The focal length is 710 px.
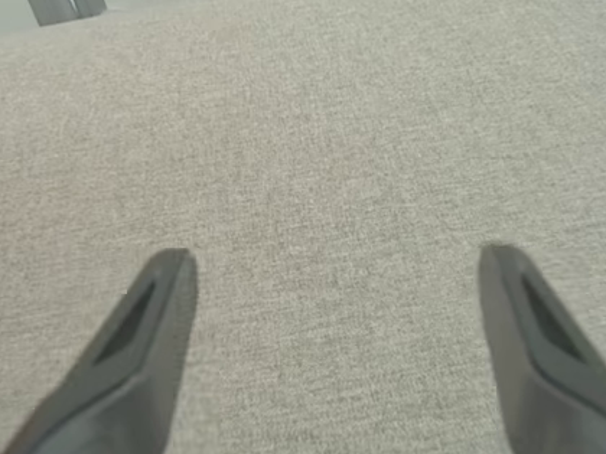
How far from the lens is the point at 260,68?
1.056ft

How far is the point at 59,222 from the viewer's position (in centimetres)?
25.7

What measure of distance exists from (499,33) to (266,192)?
0.146 m

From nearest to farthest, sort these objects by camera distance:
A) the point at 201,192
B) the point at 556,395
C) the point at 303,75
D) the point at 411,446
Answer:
the point at 556,395 < the point at 411,446 < the point at 201,192 < the point at 303,75

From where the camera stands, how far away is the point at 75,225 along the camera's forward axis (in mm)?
254

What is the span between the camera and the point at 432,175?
0.829ft

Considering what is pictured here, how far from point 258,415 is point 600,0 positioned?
10.47 inches

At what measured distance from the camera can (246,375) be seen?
0.202 meters

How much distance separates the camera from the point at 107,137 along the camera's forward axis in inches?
11.58

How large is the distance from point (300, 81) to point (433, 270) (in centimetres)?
12.3

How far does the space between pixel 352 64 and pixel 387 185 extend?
0.086 metres

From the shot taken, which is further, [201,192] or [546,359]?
[201,192]

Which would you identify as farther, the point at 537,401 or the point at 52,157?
the point at 52,157

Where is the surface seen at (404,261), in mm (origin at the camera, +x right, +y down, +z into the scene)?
(32, 11, 225)

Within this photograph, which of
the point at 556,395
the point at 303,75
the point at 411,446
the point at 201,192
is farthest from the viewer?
the point at 303,75

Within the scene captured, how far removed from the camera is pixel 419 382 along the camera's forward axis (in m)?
0.194

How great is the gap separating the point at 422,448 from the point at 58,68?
0.266m

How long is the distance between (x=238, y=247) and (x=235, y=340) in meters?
0.038

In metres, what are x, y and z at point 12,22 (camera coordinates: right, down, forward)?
(-0.280, -0.197, 0.673)

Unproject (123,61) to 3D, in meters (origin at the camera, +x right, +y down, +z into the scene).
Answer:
(-0.088, -0.081, 0.344)

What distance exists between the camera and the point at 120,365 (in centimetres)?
8.7

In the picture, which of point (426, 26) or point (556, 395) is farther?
point (426, 26)

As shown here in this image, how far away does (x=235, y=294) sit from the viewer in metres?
0.222
